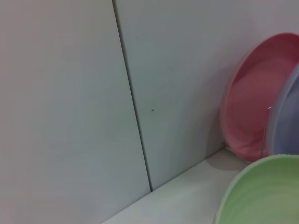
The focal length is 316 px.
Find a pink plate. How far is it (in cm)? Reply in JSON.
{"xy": [250, 114], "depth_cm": 51.4}
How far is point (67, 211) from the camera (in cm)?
42.4
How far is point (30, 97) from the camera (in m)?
0.341
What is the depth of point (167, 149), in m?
0.489
